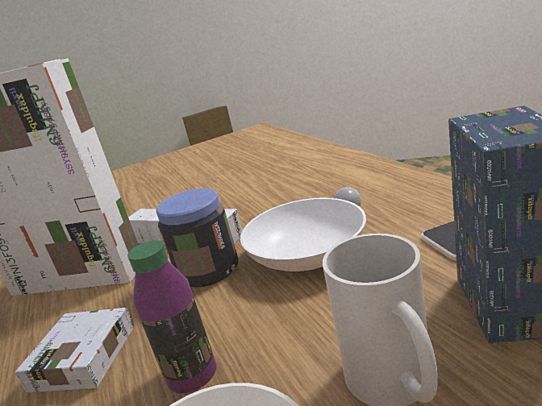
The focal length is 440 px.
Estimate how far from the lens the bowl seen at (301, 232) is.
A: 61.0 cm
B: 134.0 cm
A

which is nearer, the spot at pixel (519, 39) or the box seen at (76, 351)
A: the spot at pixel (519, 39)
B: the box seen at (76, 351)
B

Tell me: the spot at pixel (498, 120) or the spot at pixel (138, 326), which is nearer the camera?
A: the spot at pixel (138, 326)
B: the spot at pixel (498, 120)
B

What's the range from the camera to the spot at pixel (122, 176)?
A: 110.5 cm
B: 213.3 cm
A

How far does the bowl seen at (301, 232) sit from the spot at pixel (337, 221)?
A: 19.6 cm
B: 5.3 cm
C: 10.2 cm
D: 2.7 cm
B

